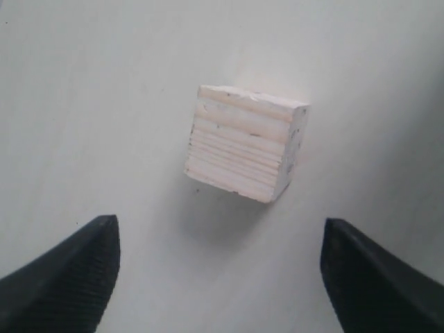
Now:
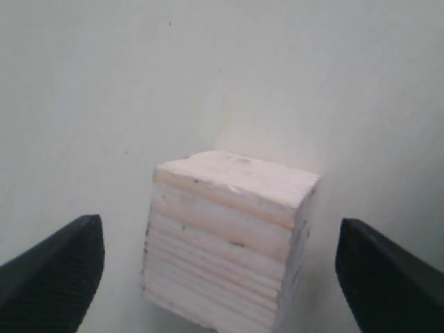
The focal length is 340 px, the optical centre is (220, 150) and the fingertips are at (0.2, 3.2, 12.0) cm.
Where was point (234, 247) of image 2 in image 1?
[252, 137]
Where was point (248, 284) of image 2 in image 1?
[260, 160]
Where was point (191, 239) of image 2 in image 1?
[222, 134]
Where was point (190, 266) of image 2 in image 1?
[221, 151]
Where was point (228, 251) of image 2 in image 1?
[248, 140]
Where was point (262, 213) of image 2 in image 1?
[272, 113]
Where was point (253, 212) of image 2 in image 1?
[266, 113]
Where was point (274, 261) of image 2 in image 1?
[278, 144]
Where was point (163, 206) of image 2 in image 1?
[204, 113]
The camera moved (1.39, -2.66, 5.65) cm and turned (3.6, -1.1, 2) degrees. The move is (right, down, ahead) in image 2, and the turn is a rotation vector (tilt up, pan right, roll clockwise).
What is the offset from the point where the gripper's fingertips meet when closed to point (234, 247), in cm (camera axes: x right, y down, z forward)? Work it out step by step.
In image 1: (252, 137)
Lens distortion: small
Corrected for the turn = (252, 137) rotated by (-3.6, 1.1, -2) degrees = (258, 157)
Parallax in y = 157 - 247 = -90 px
Pixels from centre = 157 - 150 = 7 px
Depth = (focal length * move down - pixels from centre * move ahead) / parallax = (340 * (-2.66) - 7 * 5.65) / (-90) = (-904.4 - 39.55) / (-90) = -943.95 / (-90) = 10.5 cm
Right of the camera = (x - centre x) * depth / focal length = (234 - 220) * 10.5 / 340 = 0.4 cm
Down from the camera = (y - centre y) * depth / focal length = (247 - 150) * 10.5 / 340 = 3.0 cm
From the fingertips = (right, down, depth) - fingertips = (0.4, 3.0, 10.5) - (0.2, 3.2, 12.0) = (0.2, -0.2, -1.5) cm
Between the fingers? yes
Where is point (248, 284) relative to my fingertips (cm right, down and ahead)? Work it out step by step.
In image 1: (260, 160)
Lens distortion: small
Corrected for the turn = (260, 160) rotated by (-3.6, 1.1, -2) degrees = (267, 180)
Parallax in y = 180 - 284 = -104 px
Pixels from centre = 180 - 150 = 30 px
Depth = (focal length * move down - pixels from centre * move ahead) / parallax = (340 * (-2.66) - 30 * 5.65) / (-104) = (-904.4 - 169.5) / (-104) = -1073.9 / (-104) = 10.3 cm
Right of the camera = (x - centre x) * depth / focal length = (248 - 220) * 10.3 / 340 = 0.8 cm
Down from the camera = (y - centre y) * depth / focal length = (284 - 150) * 10.3 / 340 = 4.1 cm
From the fingertips = (right, down, depth) - fingertips = (0.8, 4.1, 10.3) - (0.2, 3.2, 12.0) = (0.6, 0.9, -1.7) cm
Between the fingers? yes
